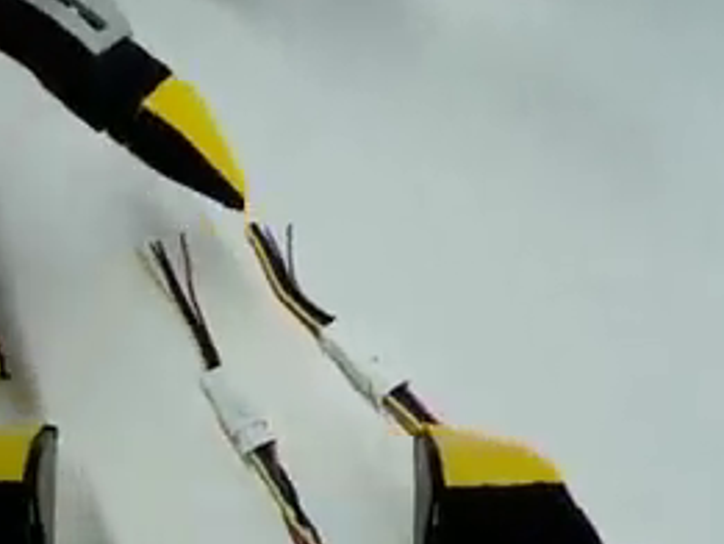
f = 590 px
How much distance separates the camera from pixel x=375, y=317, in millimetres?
around 213 mm
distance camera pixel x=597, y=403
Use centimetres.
around 18.8 cm
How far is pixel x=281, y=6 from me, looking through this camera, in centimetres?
around 44.6 cm
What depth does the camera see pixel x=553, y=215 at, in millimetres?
around 259 mm
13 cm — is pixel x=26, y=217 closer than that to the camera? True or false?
false
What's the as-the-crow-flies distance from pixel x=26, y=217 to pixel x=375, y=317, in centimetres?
around 16.8 cm
